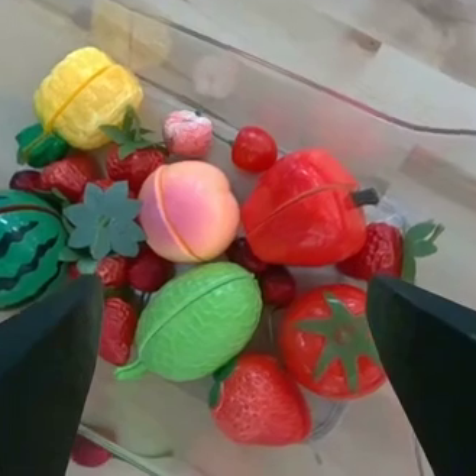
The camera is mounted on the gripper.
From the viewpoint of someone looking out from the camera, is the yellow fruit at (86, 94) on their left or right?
Left
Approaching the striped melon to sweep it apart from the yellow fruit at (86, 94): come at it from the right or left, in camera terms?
Right
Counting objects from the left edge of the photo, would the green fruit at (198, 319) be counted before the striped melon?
No
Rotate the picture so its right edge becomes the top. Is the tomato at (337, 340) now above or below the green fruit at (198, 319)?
Above
